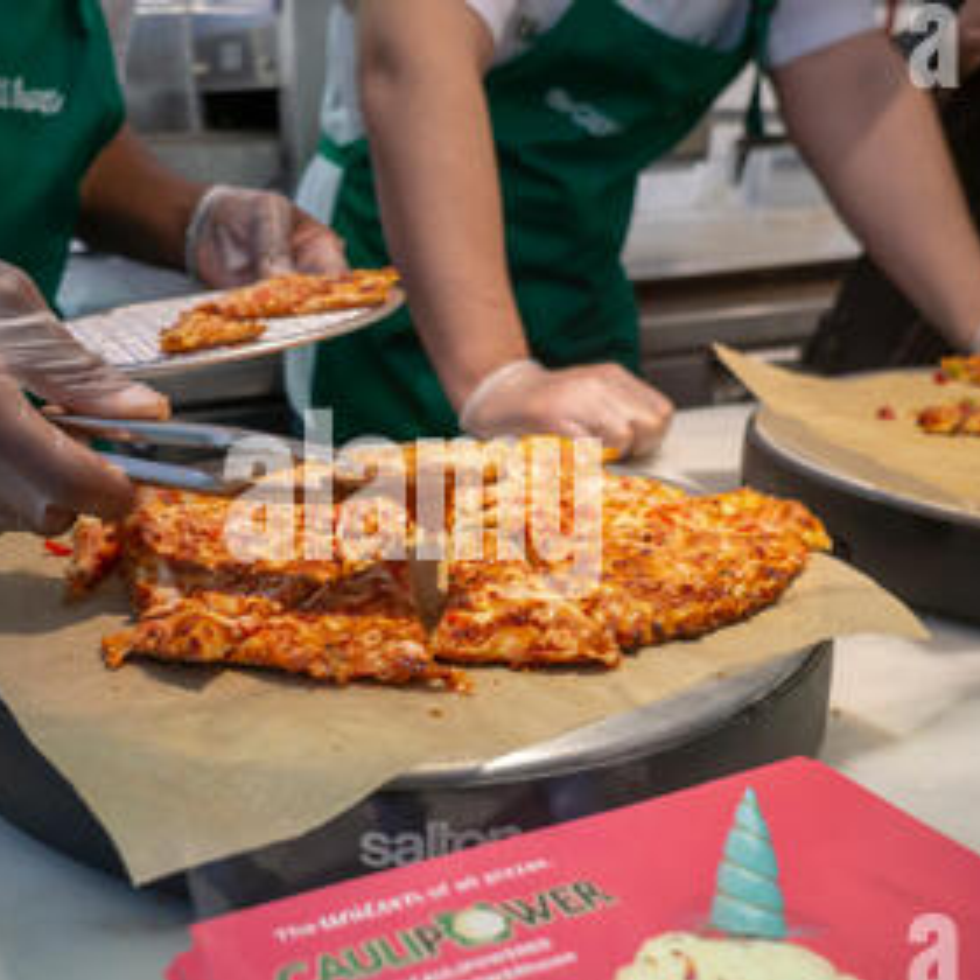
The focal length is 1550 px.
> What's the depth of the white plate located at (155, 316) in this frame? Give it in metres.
0.975 metres
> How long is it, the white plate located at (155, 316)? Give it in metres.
0.191 metres
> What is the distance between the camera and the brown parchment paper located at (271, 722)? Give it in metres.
0.571 metres
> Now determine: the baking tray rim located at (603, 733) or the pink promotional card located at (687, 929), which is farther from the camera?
the baking tray rim
